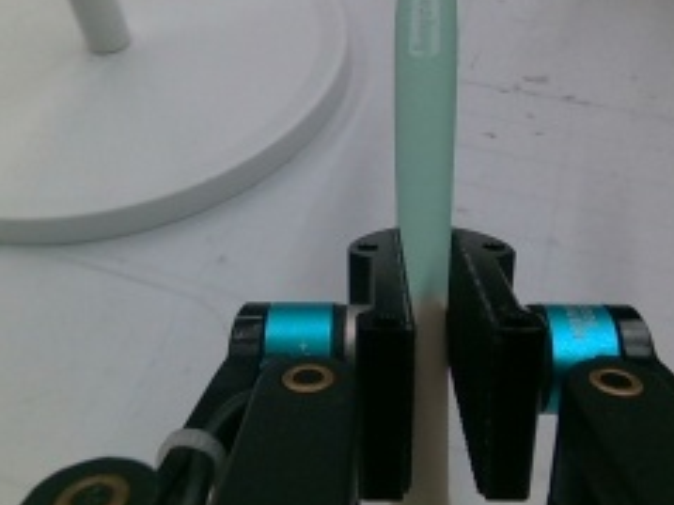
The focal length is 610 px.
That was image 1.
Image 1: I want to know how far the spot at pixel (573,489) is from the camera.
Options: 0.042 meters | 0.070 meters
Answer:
0.070 meters
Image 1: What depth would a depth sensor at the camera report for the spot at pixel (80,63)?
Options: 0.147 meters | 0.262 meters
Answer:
0.262 meters
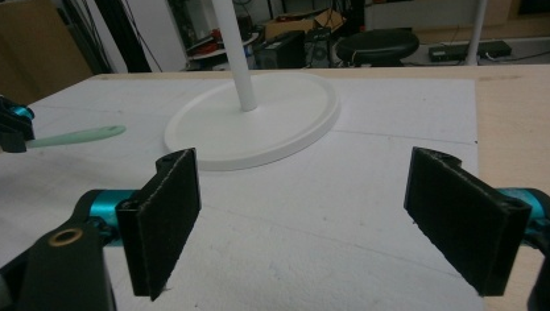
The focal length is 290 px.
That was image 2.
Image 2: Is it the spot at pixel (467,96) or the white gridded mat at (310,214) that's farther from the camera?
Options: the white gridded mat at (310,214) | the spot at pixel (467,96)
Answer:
the spot at pixel (467,96)
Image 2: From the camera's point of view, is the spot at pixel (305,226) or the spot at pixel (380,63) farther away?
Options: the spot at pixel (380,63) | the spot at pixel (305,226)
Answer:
the spot at pixel (380,63)
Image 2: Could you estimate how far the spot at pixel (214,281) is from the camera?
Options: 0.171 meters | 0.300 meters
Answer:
0.171 meters
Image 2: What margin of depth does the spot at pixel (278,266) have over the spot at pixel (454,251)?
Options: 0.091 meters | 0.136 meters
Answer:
0.091 meters
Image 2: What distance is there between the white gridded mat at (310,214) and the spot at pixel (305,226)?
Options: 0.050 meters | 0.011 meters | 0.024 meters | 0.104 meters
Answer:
0.011 meters
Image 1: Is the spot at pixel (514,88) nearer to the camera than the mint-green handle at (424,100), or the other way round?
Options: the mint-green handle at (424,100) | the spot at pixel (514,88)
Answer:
the mint-green handle at (424,100)
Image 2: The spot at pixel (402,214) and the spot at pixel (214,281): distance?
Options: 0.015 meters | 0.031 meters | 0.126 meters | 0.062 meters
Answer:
0.126 meters
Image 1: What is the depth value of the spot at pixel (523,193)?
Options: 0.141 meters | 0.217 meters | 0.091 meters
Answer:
0.217 meters
